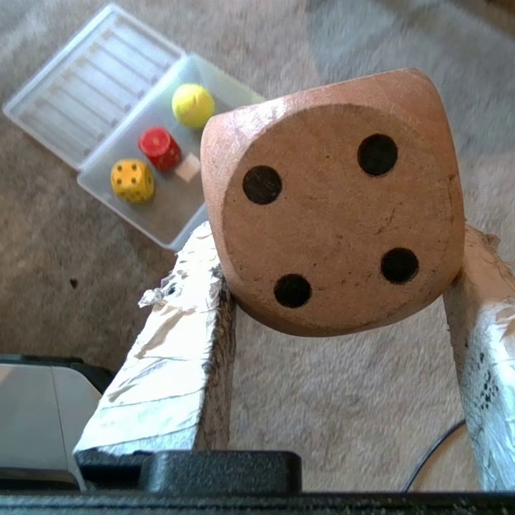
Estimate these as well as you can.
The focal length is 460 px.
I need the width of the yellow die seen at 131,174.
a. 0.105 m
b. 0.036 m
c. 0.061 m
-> c.
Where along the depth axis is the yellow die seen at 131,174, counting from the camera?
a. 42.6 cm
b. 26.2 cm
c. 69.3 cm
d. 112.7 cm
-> c.
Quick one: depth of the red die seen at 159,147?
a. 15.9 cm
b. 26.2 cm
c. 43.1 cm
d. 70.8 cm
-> d.
